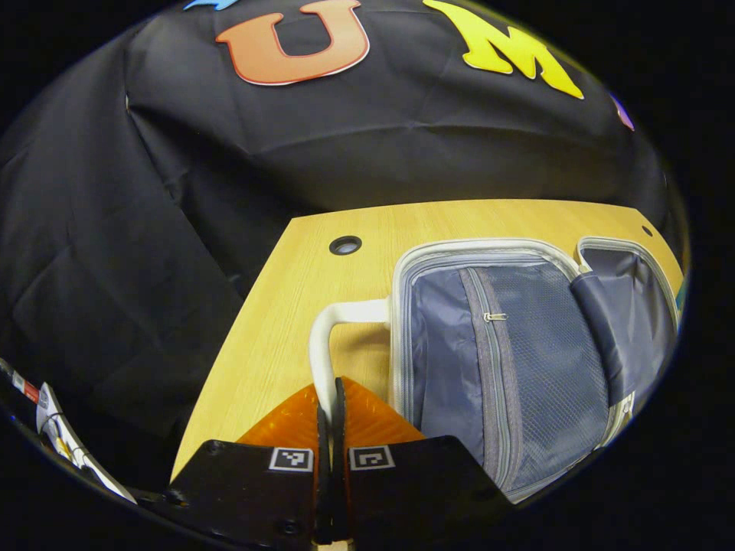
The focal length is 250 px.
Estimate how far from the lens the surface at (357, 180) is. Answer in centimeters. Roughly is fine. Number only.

42

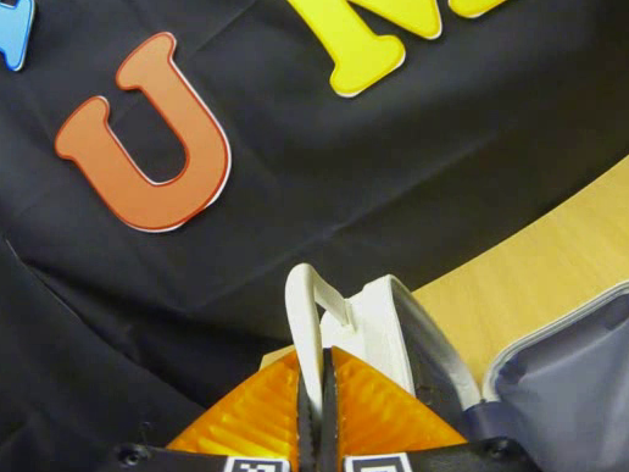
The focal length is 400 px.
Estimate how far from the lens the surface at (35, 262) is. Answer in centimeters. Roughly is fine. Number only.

62

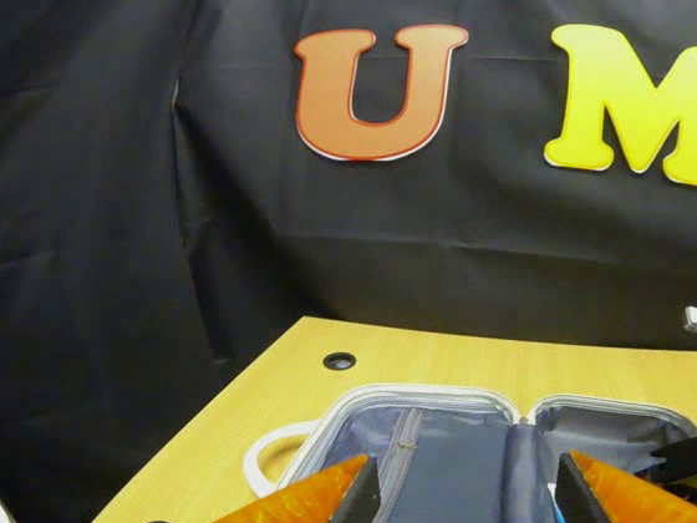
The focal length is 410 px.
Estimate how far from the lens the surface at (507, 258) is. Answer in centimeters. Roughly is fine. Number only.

60

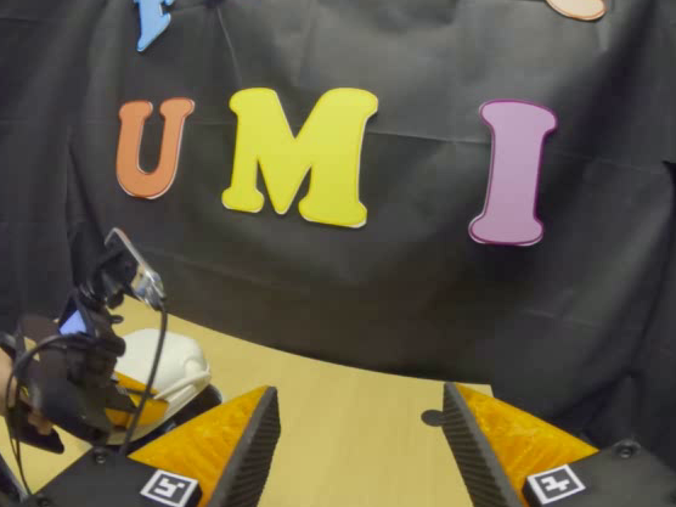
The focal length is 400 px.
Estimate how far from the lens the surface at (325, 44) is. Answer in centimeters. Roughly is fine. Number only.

72

